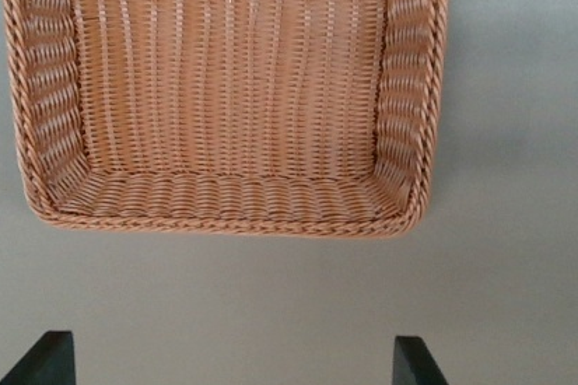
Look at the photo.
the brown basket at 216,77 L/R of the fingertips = left
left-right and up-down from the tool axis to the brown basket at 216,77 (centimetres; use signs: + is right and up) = (-3.8, 10.7)
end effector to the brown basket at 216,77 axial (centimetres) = 33.6
